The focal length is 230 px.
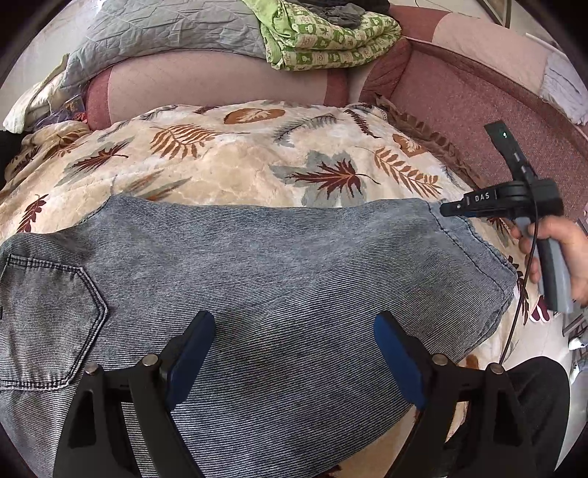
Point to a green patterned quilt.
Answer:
(323, 37)

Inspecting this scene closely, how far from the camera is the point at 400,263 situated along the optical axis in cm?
16.6

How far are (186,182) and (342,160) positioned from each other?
0.717 ft

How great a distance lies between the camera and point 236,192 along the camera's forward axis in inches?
8.80

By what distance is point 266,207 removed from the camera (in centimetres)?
19.3

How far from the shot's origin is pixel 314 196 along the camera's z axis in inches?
9.43

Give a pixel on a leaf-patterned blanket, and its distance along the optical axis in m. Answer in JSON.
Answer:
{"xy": [228, 161], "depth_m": 0.237}

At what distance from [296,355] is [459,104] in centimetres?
72.4

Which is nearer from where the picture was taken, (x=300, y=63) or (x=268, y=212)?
(x=268, y=212)

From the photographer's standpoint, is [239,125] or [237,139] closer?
[237,139]

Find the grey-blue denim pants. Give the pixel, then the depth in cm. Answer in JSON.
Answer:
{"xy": [279, 279], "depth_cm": 14.9}

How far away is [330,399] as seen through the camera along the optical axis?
0.100m

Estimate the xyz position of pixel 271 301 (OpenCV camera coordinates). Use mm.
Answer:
(-13, 30, 135)

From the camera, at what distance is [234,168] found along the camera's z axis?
0.235m

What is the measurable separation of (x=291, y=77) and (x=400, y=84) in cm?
39.9

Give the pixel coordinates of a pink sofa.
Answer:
(477, 96)

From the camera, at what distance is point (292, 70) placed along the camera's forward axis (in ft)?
1.438

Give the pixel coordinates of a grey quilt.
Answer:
(154, 33)

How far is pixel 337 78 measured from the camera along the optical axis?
0.532m

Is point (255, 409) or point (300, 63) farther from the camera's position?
point (300, 63)

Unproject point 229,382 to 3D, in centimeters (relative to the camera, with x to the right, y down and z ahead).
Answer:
(-3.3, 6.7, 10.0)

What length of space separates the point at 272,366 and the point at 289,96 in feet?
2.118
